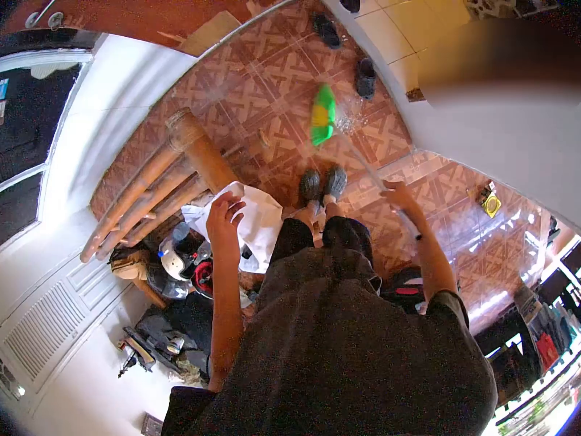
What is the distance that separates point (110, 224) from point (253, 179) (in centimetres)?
89.6

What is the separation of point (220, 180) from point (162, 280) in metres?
1.08

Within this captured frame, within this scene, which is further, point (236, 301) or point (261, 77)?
point (261, 77)

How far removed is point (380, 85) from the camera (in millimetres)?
1014

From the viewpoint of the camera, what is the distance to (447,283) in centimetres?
37.0

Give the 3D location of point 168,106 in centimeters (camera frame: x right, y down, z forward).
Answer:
(-80.9, -73.4, 118.4)

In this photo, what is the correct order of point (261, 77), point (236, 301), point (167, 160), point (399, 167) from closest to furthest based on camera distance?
point (236, 301), point (167, 160), point (261, 77), point (399, 167)

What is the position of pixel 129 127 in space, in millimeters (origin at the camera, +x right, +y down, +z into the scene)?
(-1140, -638, 1186)

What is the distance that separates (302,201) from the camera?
4.485 ft

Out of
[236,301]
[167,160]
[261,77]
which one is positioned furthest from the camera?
[261,77]

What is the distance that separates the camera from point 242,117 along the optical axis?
119.0 cm

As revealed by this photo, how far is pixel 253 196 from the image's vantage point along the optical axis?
0.81m

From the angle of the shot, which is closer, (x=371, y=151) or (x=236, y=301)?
(x=236, y=301)

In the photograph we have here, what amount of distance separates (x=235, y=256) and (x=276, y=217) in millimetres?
370

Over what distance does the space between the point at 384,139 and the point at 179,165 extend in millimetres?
1071

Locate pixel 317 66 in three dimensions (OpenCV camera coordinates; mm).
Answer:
(150, -834, 1017)

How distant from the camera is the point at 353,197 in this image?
1.34 m

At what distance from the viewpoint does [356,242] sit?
2.327 ft

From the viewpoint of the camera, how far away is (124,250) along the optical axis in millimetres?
1260

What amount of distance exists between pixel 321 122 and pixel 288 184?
41.6 centimetres

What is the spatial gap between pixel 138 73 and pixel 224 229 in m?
1.03

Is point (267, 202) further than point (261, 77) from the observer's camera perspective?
No

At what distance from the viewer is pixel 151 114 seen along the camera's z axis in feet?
4.02
